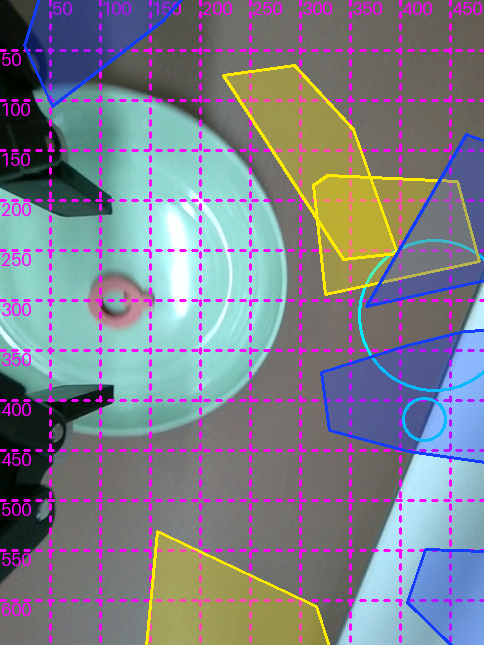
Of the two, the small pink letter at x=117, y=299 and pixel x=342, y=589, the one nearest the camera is the small pink letter at x=117, y=299.
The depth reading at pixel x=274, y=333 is 0.237 meters.
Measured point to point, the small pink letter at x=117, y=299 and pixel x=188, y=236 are 0.057 meters apart.
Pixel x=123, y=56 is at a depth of 0.188 meters.
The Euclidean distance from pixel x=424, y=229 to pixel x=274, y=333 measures 0.116 meters.
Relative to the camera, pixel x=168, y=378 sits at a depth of 0.254 meters.
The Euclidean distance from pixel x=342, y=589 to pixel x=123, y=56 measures 0.484 meters.
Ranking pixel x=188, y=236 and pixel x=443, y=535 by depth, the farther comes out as pixel x=443, y=535.
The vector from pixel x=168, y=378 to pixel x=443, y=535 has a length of 0.249 meters.
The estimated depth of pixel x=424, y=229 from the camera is 0.246 meters.
